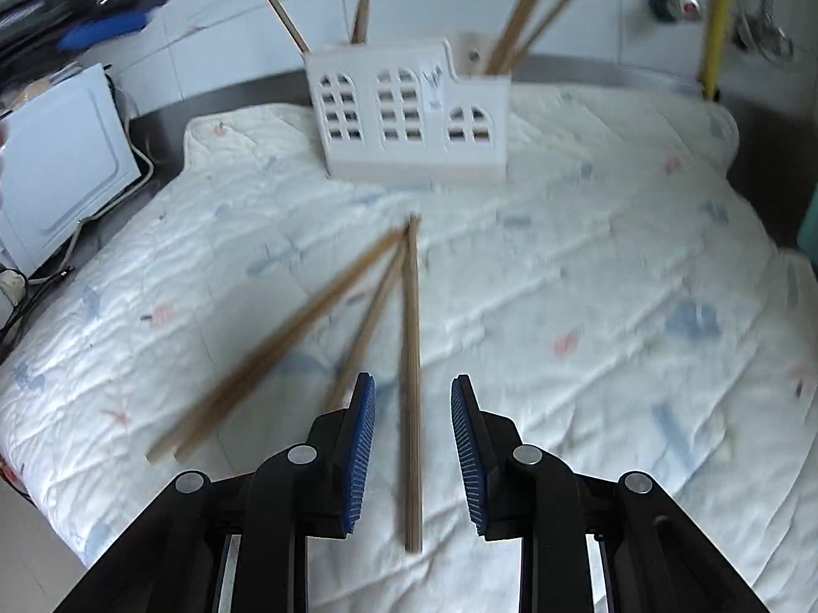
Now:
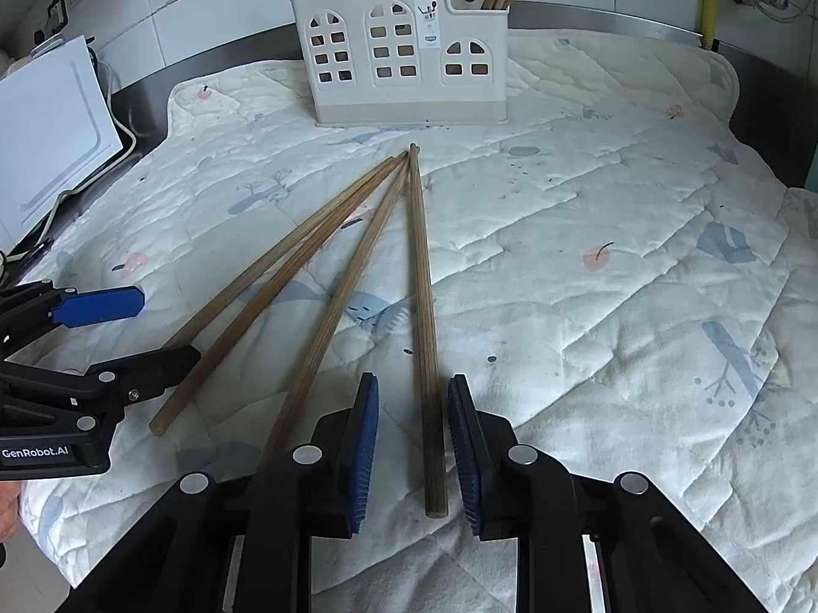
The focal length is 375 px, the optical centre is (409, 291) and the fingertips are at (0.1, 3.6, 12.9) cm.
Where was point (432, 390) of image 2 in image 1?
[415, 459]
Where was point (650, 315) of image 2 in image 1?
[605, 399]
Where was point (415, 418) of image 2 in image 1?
[399, 482]
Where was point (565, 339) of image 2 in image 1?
[526, 421]
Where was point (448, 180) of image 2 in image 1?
[444, 257]
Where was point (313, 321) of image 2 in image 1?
[323, 394]
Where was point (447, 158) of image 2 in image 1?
[446, 229]
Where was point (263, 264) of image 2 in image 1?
[280, 334]
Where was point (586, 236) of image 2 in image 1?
[561, 320]
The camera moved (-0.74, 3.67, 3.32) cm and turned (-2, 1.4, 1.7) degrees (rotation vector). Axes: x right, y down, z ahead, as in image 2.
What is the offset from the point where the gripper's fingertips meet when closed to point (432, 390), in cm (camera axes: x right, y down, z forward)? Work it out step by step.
Same point in image 1: (415, 459)
Lens distortion: too large to triangulate
Depth by eye ≈ 12.9 cm
Right of the camera = (x - centre x) * depth / focal length = (432 - 409) * 12.9 / 375 = 0.8 cm
Down from the camera = (y - centre y) * depth / focal length = (390 - 291) * 12.9 / 375 = 3.4 cm
From the fingertips = (right, down, depth) - fingertips = (0.8, 3.4, 12.9) - (0.1, 3.6, 12.9) = (0.7, -0.2, 0.0) cm
Between the fingers? yes
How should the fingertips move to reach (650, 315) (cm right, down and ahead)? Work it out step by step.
Same point in image 1: (605, 399)
Lens distortion: too large to triangulate
Depth by eye ≈ 13.8 cm
Right of the camera ≈ 10.5 cm
Down from the camera ≈ 1.0 cm
From the fingertips = (right, down, depth) - fingertips = (10.5, 1.0, 13.8) - (0.1, 3.6, 12.9) = (10.4, -2.6, 0.9) cm
Between the fingers? no
